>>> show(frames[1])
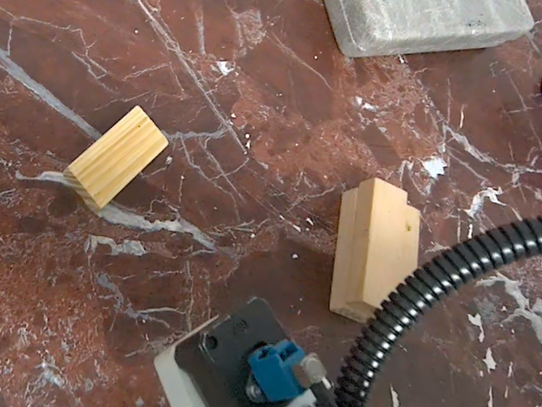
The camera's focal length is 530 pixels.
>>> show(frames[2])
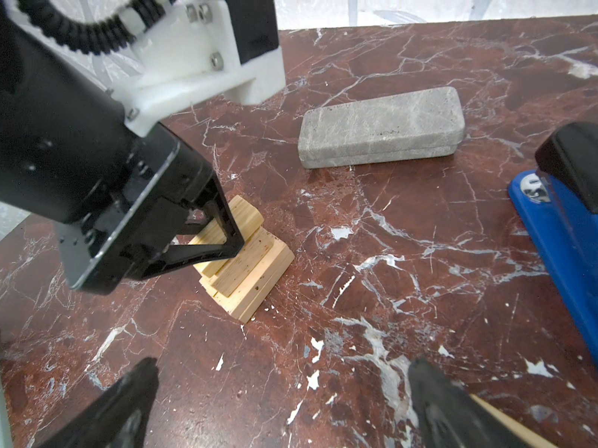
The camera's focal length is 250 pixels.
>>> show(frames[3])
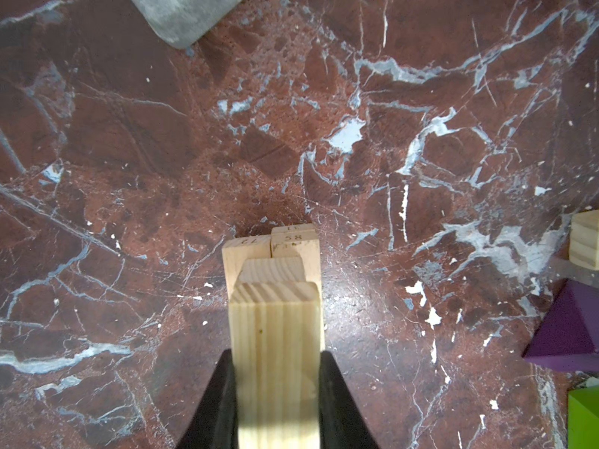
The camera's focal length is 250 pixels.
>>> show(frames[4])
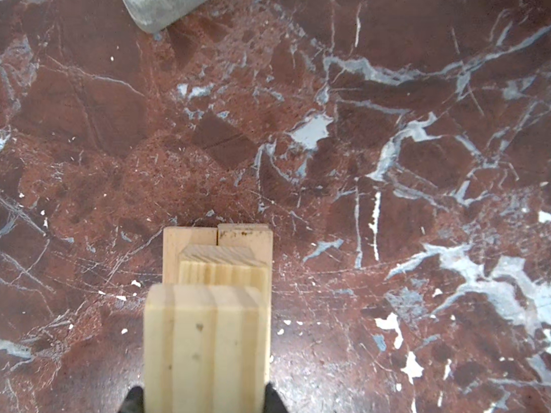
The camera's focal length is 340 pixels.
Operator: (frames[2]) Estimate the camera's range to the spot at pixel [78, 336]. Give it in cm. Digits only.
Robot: 27.0
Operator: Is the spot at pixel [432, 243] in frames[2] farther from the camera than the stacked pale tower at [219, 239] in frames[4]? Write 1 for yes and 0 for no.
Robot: 1
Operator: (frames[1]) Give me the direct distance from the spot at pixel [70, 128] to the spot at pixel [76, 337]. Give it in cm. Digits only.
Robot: 11.2
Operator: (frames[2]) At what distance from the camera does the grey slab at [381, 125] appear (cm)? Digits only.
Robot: 26.9
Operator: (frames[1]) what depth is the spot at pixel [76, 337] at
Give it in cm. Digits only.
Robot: 28.2
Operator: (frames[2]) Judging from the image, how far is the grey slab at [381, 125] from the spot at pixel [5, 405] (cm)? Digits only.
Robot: 48.8
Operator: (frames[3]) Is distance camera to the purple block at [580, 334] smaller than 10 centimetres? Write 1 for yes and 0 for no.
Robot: 0
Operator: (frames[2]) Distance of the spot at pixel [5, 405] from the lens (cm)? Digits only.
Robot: 24.6
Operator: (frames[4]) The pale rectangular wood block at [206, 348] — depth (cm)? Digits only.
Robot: 8.0
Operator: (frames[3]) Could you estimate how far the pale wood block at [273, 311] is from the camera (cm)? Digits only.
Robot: 7.8
